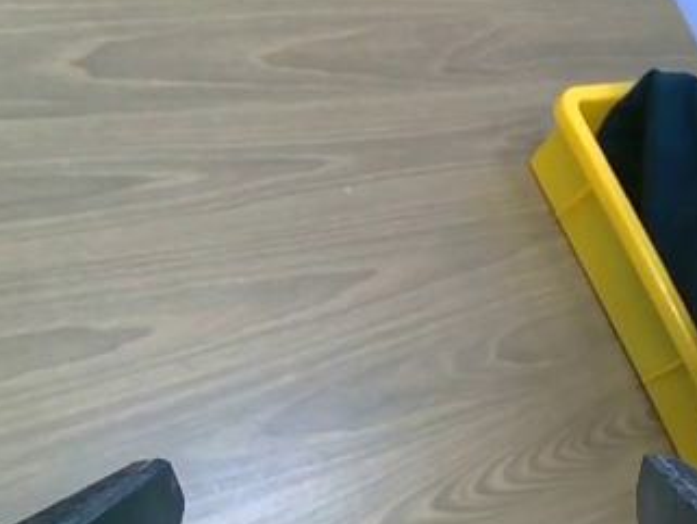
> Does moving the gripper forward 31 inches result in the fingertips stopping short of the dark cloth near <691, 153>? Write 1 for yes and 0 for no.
0
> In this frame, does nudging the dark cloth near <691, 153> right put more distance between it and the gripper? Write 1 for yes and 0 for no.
1
